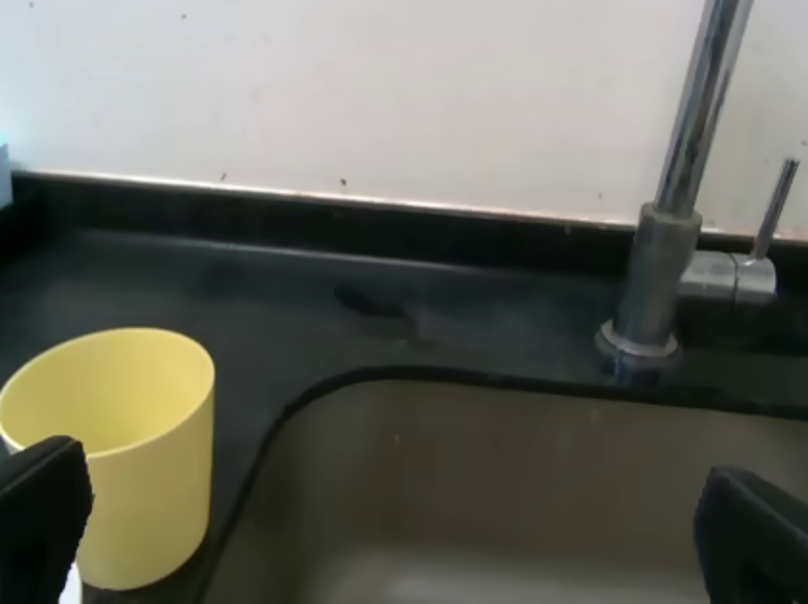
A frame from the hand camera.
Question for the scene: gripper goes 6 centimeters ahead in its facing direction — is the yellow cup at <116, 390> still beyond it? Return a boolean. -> True
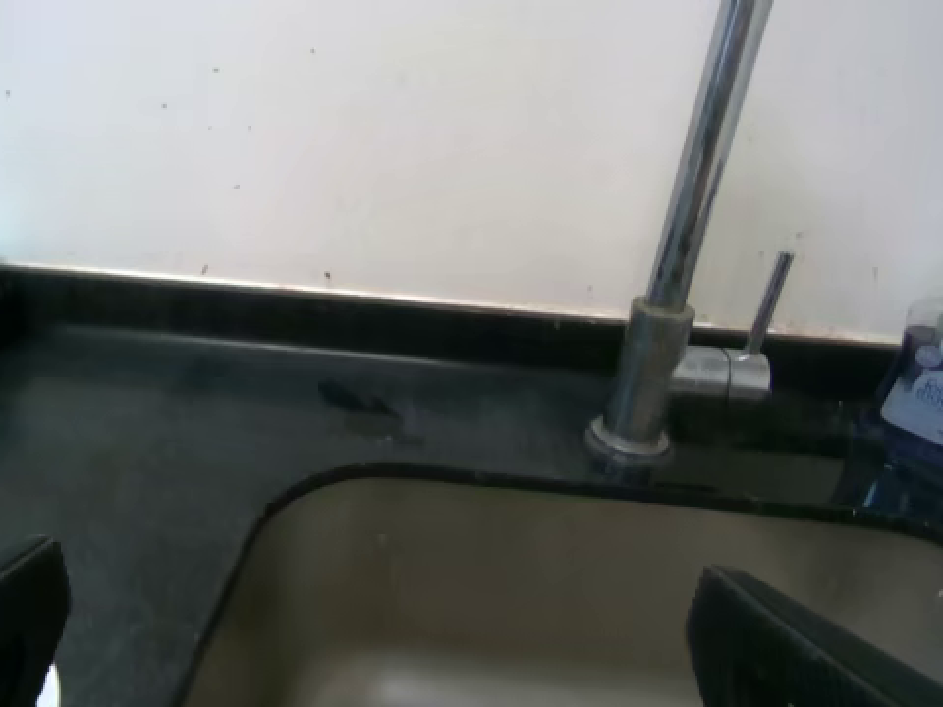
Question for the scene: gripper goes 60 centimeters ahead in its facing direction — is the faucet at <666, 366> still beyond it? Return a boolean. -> False
